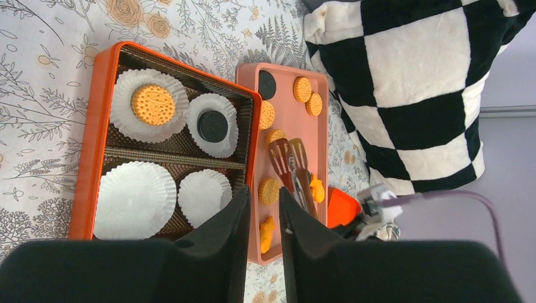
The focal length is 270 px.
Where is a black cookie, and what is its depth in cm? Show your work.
Location: (212, 126)
Edge pixels: (212, 110), (212, 142)
Size in the image = 142 - 110 = 32 px
Real size ≈ 4.4 cm
Depth = focal length * real size / size in the image = 270 * 4.4 / 32 = 37.1 cm
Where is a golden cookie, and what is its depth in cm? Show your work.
Location: (152, 104)
Edge pixels: (137, 89), (169, 120)
Size in the image = sqrt((169 - 137)^2 + (120 - 89)^2) = 45 px
Real size ≈ 4.9 cm
Depth = focal length * real size / size in the image = 270 * 4.9 / 45 = 29.4 cm
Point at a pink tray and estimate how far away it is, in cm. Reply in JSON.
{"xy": [297, 126], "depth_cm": 53.7}
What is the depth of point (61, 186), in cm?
26.9
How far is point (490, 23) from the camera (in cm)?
42.5
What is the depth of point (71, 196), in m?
0.276
